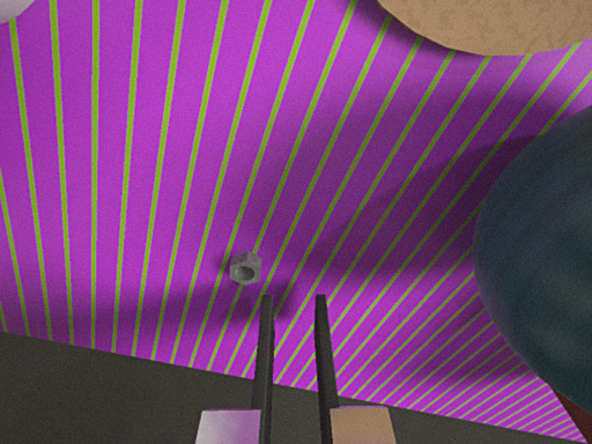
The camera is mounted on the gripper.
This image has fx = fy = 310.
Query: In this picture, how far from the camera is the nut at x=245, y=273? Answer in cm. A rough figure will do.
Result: I'd estimate 10 centimeters.
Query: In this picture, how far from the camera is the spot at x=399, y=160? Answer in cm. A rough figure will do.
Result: I'd estimate 8 centimeters.
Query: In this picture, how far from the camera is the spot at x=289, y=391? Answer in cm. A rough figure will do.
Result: I'd estimate 41 centimeters.
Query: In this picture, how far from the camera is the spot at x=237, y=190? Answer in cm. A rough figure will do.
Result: I'd estimate 9 centimeters.
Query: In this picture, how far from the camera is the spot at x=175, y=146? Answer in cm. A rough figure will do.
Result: I'd estimate 8 centimeters.
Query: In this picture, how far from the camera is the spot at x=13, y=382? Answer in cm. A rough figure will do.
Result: I'd estimate 31 centimeters.
